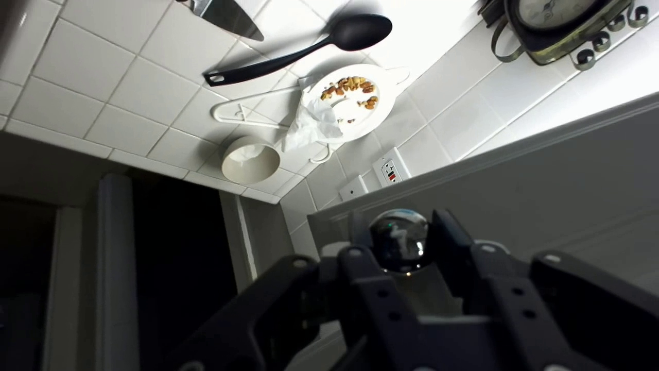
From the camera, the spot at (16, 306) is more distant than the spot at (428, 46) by 125.2 centimetres.
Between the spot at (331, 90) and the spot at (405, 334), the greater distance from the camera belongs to the spot at (331, 90).
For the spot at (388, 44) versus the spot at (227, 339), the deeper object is the spot at (388, 44).
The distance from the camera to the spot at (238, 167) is 81.1 centimetres.
